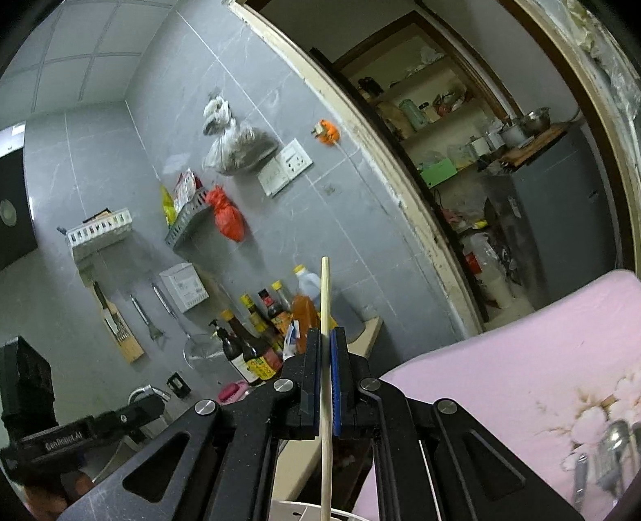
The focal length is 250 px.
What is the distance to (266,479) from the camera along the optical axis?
4.0 cm

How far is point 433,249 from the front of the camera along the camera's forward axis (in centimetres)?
59.5

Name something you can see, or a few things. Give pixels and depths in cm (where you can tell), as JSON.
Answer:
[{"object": "pink floral cloth", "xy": [503, 388], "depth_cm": 24.2}, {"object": "wooden chopstick", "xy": [326, 384]}]

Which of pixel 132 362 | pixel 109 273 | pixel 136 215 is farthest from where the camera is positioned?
pixel 136 215

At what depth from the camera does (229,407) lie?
0.067 m

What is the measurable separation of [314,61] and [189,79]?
1.647 feet

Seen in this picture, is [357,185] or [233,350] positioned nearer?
[357,185]

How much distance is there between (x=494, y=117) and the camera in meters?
1.221

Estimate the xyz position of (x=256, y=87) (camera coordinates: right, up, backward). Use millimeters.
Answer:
(-188, 517, -599)

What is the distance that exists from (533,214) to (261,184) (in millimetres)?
982

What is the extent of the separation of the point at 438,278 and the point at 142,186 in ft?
3.809

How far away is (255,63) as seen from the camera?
1.864 ft

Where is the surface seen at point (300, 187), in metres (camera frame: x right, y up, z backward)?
(-0.056, 0.201, -0.672)

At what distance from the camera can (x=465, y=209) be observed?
1.634 metres

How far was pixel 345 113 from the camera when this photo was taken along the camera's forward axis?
55.7 centimetres

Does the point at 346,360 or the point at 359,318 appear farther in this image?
the point at 359,318

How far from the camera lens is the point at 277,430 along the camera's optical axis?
0.202 ft

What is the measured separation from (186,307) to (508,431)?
90.3 cm
